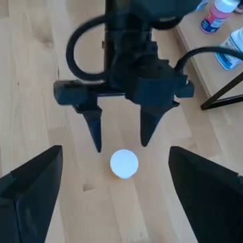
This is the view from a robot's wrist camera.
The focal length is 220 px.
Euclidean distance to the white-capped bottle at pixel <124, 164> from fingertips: 10.1 inches.
